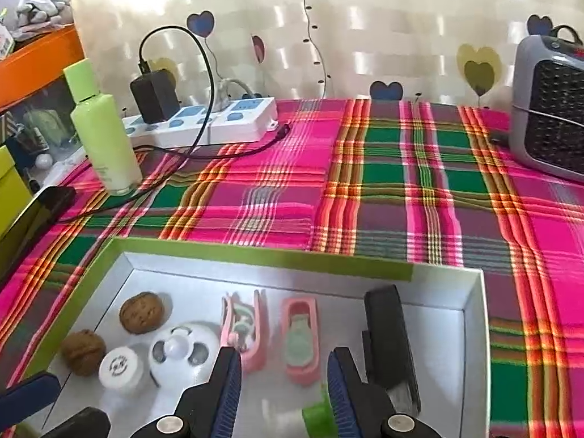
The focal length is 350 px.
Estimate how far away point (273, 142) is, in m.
0.356
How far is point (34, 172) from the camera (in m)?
0.476
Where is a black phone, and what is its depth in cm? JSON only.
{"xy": [51, 200], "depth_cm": 34.6}
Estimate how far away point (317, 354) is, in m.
0.163
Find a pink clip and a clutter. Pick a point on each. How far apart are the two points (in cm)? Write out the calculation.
Pink clip: at (241, 328), depth ≈ 18.5 cm
Clutter: at (83, 349), depth ≈ 18.1 cm
Gap in the image plane ≈ 9.8 cm
Depth gap = 18.5 - 18.1 = 0.4 cm
Distance = √(gap in the image plane² + depth gap²) = √(9.8² + 0.4²) = 9.8 cm
